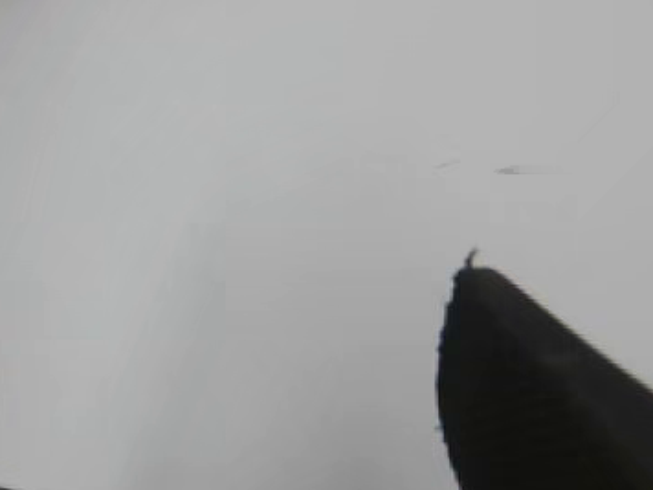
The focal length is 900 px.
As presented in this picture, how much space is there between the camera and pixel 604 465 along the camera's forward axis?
0.083m

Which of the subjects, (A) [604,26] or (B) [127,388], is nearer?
(B) [127,388]

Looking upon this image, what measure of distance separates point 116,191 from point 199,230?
3.8cm

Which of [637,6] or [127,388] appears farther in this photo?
[637,6]

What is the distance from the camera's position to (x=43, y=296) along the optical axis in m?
0.336

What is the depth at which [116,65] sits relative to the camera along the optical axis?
15.42 inches

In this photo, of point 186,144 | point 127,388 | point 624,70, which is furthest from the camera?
point 624,70

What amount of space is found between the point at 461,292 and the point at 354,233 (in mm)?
254

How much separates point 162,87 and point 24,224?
0.088 m

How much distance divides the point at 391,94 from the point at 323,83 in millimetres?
31

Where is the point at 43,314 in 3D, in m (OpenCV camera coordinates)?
(-0.106, 0.026, 0.333)

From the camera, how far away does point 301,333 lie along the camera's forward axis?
346 millimetres

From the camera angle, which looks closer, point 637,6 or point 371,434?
point 371,434

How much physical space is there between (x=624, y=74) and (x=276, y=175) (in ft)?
0.576

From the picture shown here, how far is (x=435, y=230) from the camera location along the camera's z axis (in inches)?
14.85

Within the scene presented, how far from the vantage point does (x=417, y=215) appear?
1.244ft

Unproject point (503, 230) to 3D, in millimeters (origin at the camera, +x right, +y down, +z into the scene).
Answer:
(72, -7, 382)

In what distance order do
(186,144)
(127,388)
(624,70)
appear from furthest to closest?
(624,70)
(186,144)
(127,388)

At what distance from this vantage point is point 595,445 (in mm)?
84

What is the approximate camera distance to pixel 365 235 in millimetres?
371

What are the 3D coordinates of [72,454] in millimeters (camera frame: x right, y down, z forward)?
(-88, 72, 312)

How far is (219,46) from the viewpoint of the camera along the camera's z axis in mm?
405

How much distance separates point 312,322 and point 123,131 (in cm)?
11.5
